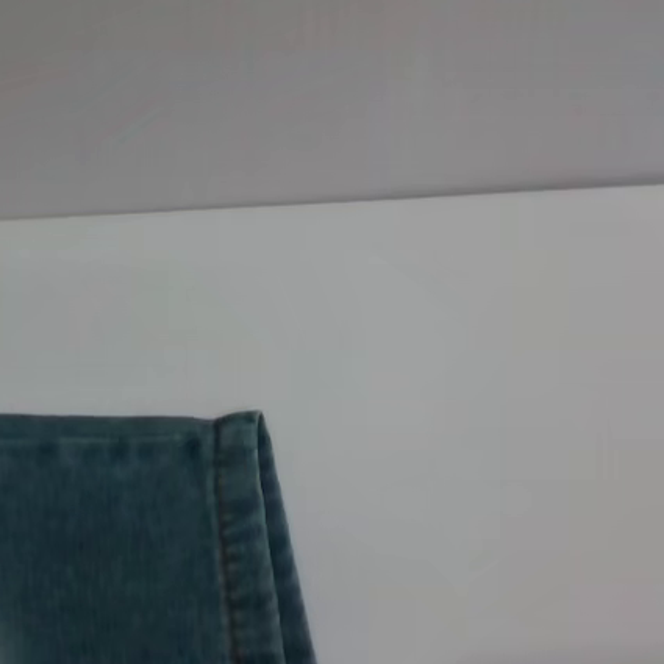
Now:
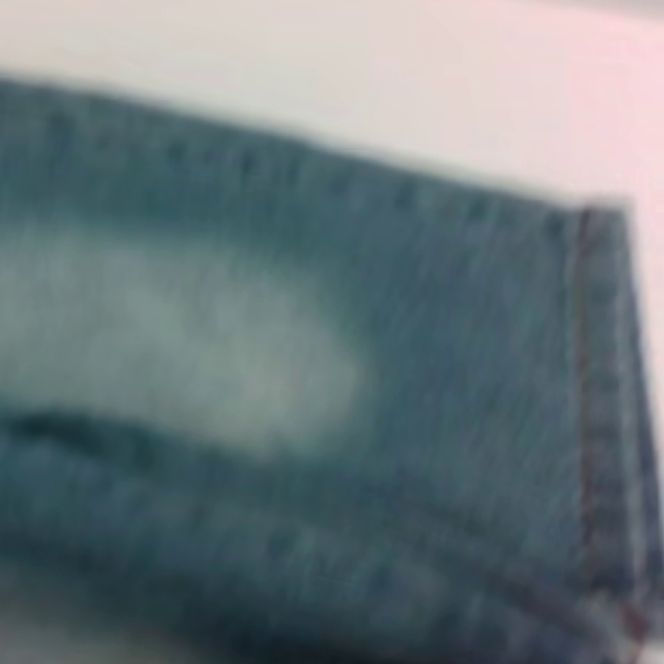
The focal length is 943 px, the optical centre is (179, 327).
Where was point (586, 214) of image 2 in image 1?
[218, 422]
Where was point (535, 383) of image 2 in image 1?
[185, 625]
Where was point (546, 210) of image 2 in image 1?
[183, 429]
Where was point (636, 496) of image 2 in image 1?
out of view
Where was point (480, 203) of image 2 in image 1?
[122, 439]
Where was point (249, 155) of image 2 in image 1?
out of view
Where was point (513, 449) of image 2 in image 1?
out of view
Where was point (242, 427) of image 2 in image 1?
out of view
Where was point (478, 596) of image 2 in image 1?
out of view
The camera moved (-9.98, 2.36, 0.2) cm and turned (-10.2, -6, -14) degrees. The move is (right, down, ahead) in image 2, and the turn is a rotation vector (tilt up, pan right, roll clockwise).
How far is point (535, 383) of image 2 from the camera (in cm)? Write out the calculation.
In image 1: (185, 625)
Lens distortion: small
Corrected for the turn = (185, 625) rotated by (10.2, 6, 14) degrees = (231, 455)
Disparity in x = 231 - 535 = -304 px
Pixels from centre = 231 - 179 = 52 px
Depth = (focal length * move right - pixels from centre * move ahead) / disparity = (943 * (-9.98) - 52 * 0.2) / (-304) = (-9411.14 - 10.4) / (-304) = -9421.54 / (-304) = 31.0 cm
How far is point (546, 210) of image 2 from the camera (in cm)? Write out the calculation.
In image 1: (183, 429)
Lens distortion: small
Corrected for the turn = (183, 429) rotated by (10.2, 6, 14) degrees = (277, 272)
Disparity in x = 277 - 546 = -269 px
Pixels from centre = 277 - 179 = 98 px
Depth = (focal length * move right - pixels from centre * move ahead) / disparity = (943 * (-9.98) - 98 * 0.2) / (-269) = (-9411.14 - 19.6) / (-269) = -9430.74 / (-269) = 35.1 cm
